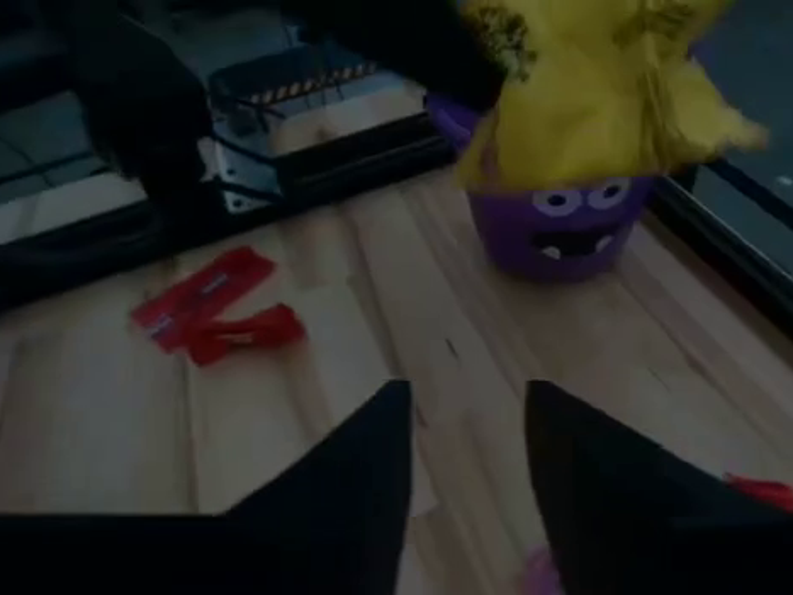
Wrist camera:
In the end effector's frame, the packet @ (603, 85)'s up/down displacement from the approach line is 2.4 inches up.
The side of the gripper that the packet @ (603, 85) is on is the right.
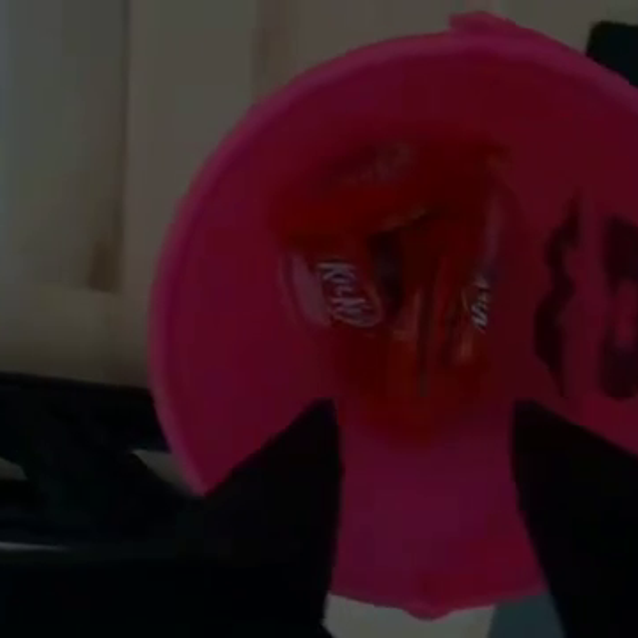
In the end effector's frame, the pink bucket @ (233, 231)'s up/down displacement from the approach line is 1.0 inches up.
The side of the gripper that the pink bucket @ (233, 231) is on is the left.
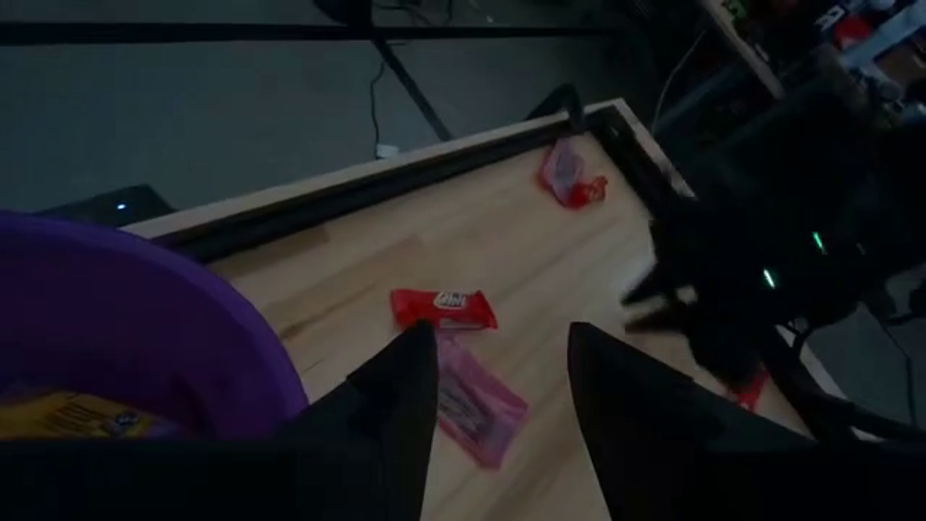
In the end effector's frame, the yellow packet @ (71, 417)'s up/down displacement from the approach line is 2.8 inches down.
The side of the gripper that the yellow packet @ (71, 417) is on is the left.
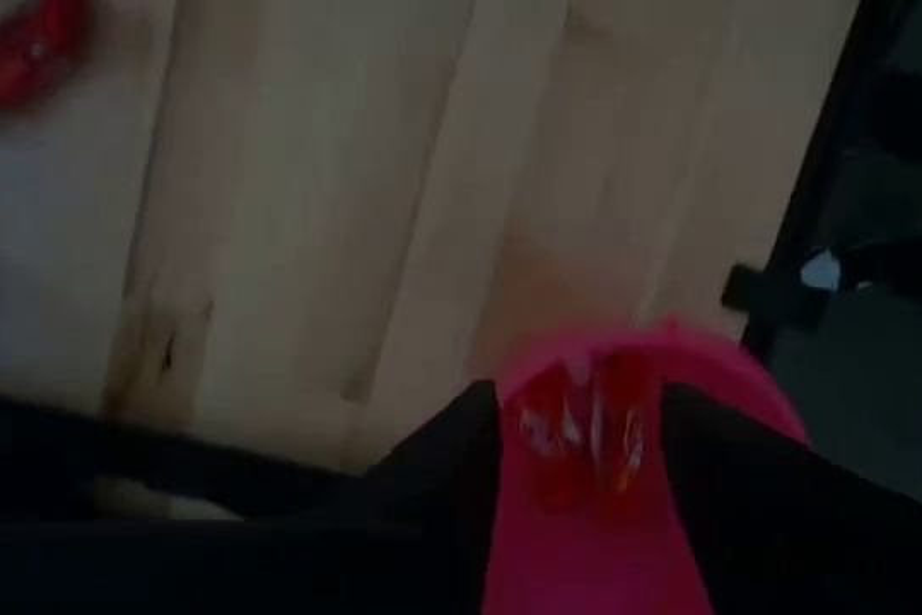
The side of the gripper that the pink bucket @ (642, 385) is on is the right.
